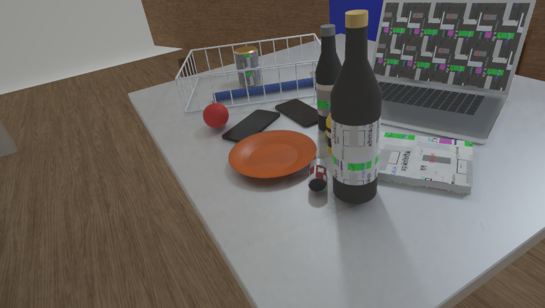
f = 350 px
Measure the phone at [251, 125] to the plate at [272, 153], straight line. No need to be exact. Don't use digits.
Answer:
one hundred forty-four millimetres
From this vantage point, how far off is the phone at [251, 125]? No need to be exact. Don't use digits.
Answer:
eight hundred sixty-two millimetres
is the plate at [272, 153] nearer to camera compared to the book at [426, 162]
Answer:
no
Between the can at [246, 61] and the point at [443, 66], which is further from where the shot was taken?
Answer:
the can at [246, 61]
